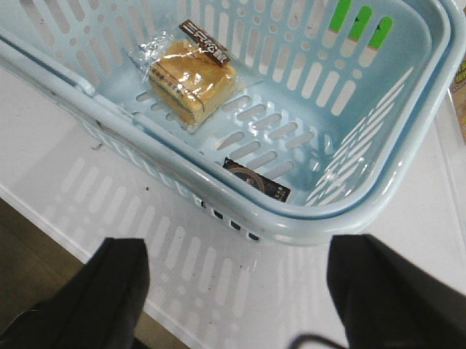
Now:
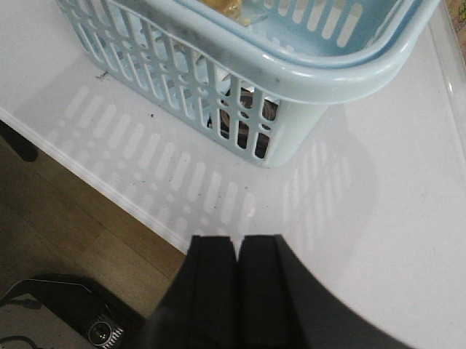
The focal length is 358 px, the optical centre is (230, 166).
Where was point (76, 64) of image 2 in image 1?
[72, 134]
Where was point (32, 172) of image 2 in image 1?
hidden
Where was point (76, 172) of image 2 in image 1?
[71, 251]
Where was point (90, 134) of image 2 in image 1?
[86, 210]
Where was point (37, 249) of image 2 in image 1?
[39, 276]
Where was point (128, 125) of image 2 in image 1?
[123, 199]
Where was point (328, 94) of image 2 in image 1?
[313, 241]
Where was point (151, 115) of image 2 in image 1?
[147, 189]
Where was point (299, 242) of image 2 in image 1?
[294, 324]
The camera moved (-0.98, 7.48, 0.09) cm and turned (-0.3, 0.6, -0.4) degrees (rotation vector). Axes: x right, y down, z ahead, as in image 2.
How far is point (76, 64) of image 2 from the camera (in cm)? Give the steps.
In image 1: (72, 134)
Lens distortion: small
With the camera's turn undone = (72, 134) rotated by (0.3, -0.6, 0.4) degrees = (68, 131)
Disparity in y = 131 − 64 = 67 px
Pixels from centre = 131 − 166 = -35 px
Depth = (focal length × move down − pixels from centre × move ahead) / disparity = (358 × 7.48 − (-35) × 0.09) / 67 = (2677.84 − (-3.15)) / 67 = 2680.99 / 67 = 40.0 cm
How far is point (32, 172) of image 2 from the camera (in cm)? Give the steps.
In image 1: hidden, so can't triangulate
Depth ≈ 120.9 cm
